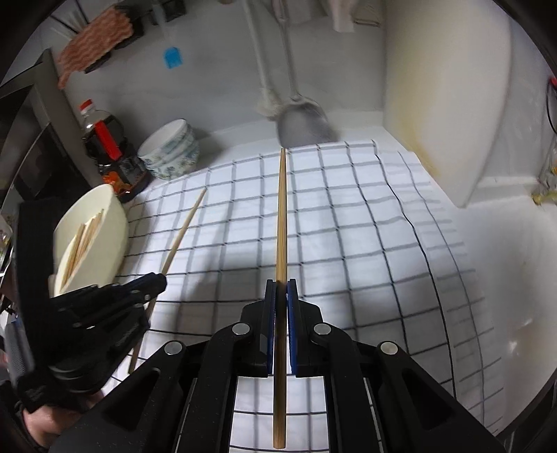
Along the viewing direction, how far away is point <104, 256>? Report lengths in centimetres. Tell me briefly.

The camera is separated from point <104, 256> by 23 centimetres.

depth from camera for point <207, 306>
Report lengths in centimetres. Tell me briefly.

Relative to the camera, point <207, 306> sits at a depth of 22 centimetres.

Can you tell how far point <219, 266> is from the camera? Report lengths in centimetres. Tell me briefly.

The z-distance from the camera to point <219, 266> is 25 centimetres.

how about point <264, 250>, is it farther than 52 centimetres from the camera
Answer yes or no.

no

